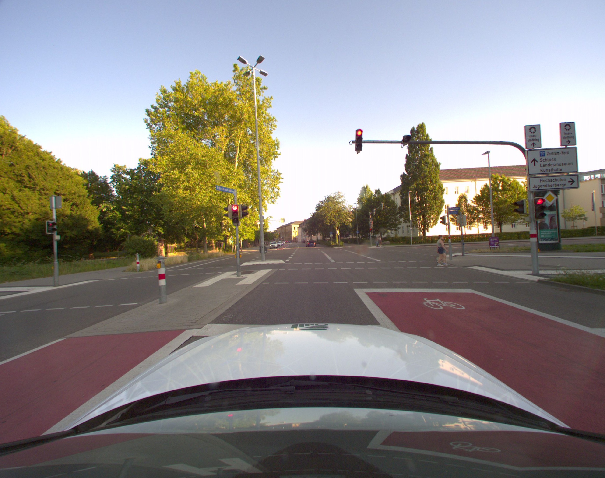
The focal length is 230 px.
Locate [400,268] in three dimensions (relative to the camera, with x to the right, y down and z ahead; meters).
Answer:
(4.84, 1.56, 11.65)

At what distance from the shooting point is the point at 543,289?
6680mm

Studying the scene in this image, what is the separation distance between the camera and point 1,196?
23.2 m

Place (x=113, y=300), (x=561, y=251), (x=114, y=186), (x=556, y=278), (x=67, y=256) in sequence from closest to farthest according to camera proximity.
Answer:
(x=113, y=300) < (x=556, y=278) < (x=561, y=251) < (x=67, y=256) < (x=114, y=186)

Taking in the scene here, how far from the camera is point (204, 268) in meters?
15.2

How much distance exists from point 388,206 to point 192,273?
130ft

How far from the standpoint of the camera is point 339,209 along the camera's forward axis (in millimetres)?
43752

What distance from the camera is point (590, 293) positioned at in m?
6.07

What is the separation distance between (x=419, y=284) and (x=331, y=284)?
114 inches

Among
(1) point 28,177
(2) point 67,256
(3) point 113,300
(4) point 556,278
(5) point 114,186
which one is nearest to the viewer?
(3) point 113,300

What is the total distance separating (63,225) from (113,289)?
89.1ft

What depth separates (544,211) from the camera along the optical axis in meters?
16.9

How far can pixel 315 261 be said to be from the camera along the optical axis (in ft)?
53.1

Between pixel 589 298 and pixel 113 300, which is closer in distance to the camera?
pixel 589 298

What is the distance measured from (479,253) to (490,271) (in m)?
10.2

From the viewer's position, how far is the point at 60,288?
10.5 metres

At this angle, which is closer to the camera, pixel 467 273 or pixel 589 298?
pixel 589 298

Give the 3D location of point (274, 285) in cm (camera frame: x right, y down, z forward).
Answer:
(-107, 158, 756)

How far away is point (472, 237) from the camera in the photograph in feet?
119

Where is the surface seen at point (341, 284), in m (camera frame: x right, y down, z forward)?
(1.15, 1.54, 7.54)

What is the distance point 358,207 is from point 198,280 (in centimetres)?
4871

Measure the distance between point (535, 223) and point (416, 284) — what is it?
56.6ft

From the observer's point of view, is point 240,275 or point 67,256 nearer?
point 240,275
